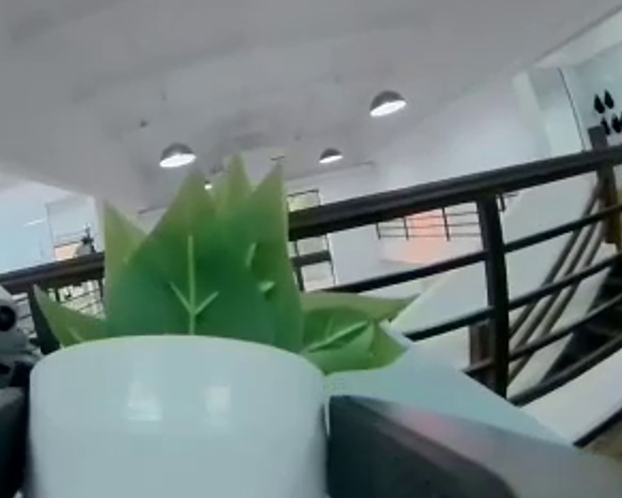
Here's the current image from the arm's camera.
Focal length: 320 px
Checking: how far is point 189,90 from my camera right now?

437 centimetres

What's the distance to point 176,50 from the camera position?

343 centimetres

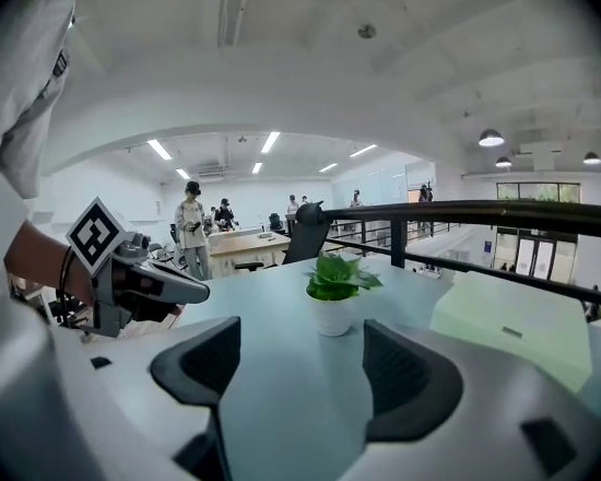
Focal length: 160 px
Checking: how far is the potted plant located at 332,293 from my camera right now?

29 centimetres

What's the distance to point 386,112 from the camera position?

246 centimetres

